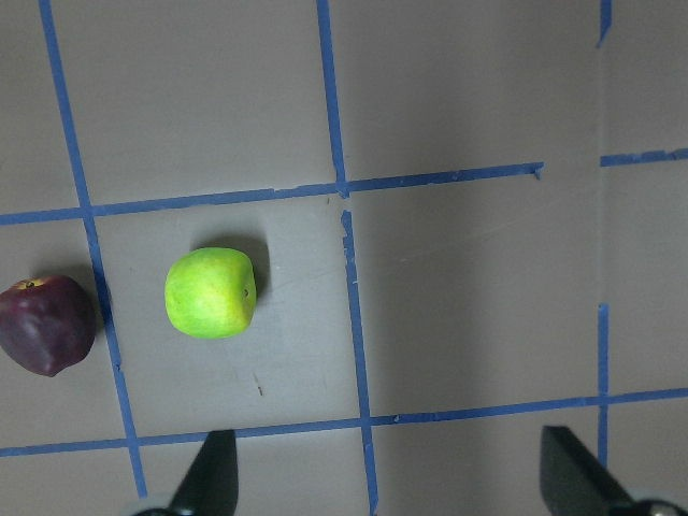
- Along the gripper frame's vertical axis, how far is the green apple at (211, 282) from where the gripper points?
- Up by 1.1 cm.
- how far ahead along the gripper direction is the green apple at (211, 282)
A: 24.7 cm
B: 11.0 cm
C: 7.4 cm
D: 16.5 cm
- A
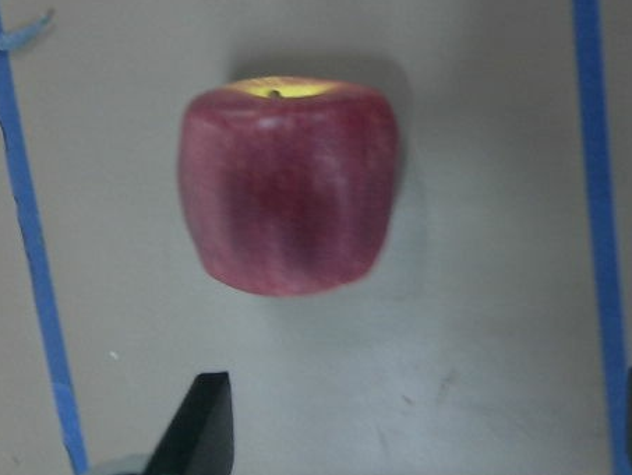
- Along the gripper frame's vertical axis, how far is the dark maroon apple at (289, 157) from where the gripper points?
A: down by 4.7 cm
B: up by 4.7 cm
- B
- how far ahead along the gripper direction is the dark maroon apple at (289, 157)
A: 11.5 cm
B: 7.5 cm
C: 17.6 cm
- B
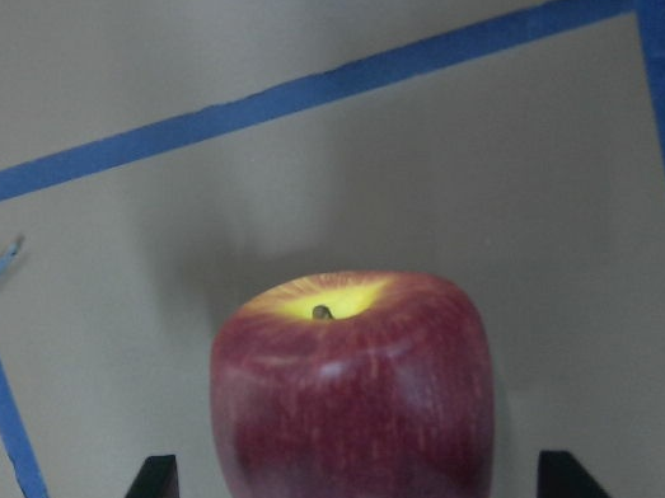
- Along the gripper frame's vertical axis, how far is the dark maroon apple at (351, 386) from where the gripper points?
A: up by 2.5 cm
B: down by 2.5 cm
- A
